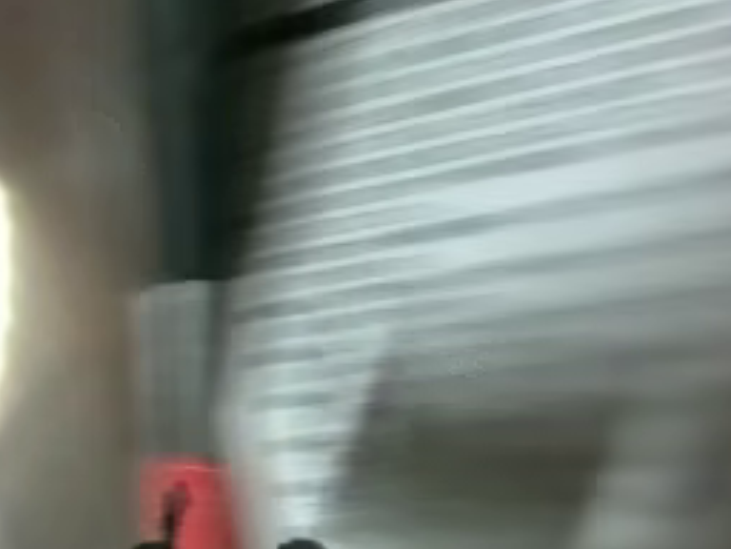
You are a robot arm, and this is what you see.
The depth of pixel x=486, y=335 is 14.4 cm.
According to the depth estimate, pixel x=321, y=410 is 14.7 cm from the camera.
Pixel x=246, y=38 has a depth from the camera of 13.5 cm.
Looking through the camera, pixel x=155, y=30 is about 13.6 cm away.
